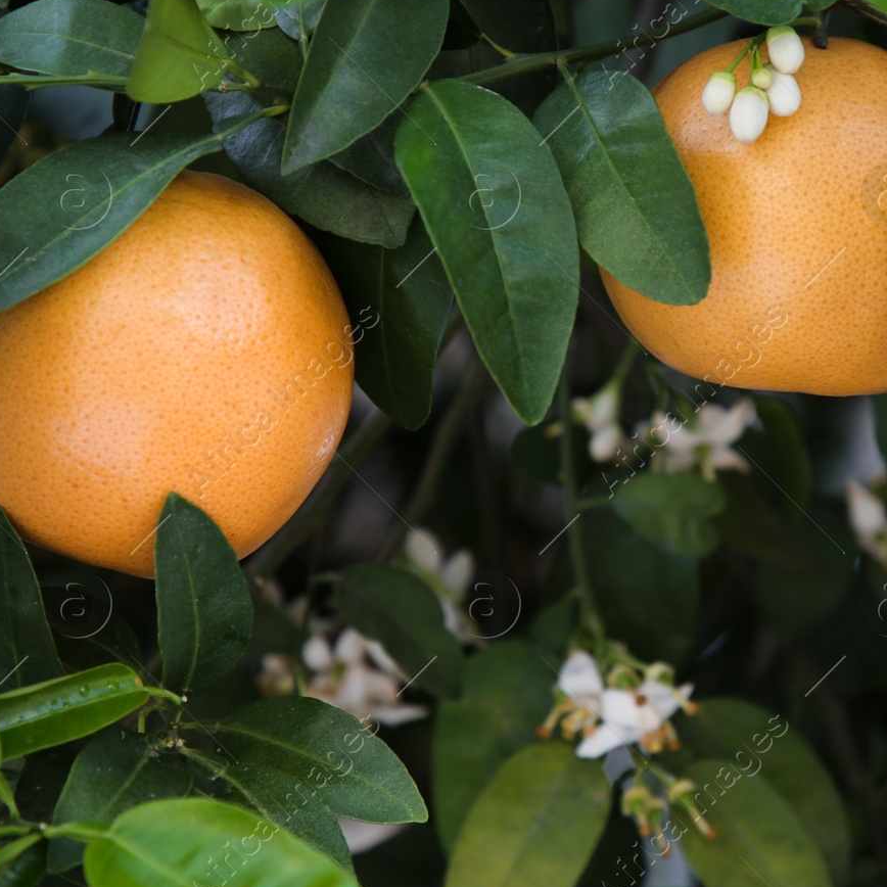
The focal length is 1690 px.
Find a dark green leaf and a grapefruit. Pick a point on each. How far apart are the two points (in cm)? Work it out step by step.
Dark green leaf: pixel (499, 233), depth ≈ 45.4 cm
Grapefruit: pixel (168, 381), depth ≈ 46.2 cm
Difference across the image ≈ 10.0 cm
Depth difference = 46.2 − 45.4 = 0.8 cm
Straight-line distance = √(difference across the image² + depth difference²) = √(10.0² + 0.8²) = 10.0 cm
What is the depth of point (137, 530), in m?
0.48
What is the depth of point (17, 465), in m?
0.47
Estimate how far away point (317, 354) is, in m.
0.49
